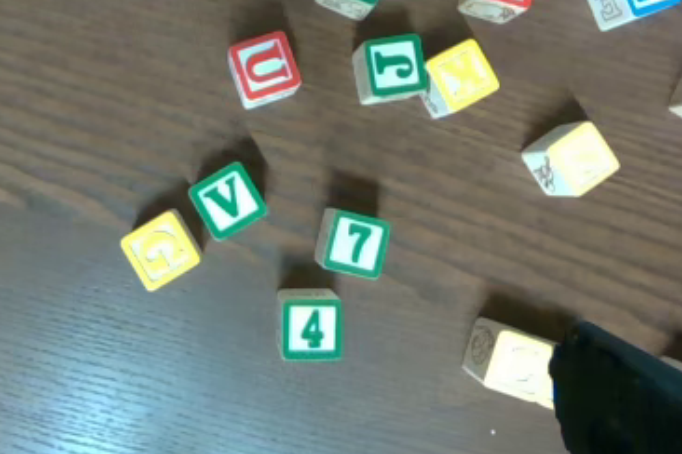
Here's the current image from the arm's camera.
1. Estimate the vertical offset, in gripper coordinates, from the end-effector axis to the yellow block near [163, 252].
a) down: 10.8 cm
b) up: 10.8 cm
a) down: 10.8 cm
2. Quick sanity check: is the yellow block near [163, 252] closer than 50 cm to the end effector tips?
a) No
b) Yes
b) Yes
